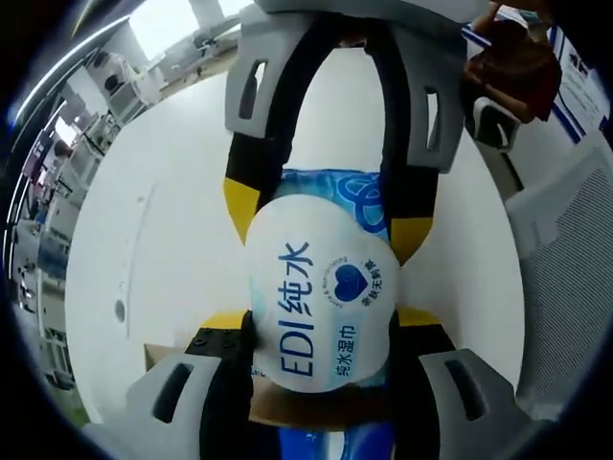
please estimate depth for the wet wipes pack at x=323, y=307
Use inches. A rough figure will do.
About 3 in
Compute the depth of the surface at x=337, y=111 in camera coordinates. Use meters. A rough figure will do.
About 0.29 m
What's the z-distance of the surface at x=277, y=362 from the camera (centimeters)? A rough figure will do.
About 9 cm
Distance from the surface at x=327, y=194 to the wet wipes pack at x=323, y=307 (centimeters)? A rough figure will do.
About 5 cm
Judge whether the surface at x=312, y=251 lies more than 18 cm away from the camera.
No
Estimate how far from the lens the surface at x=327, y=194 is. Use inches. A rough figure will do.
About 4 in
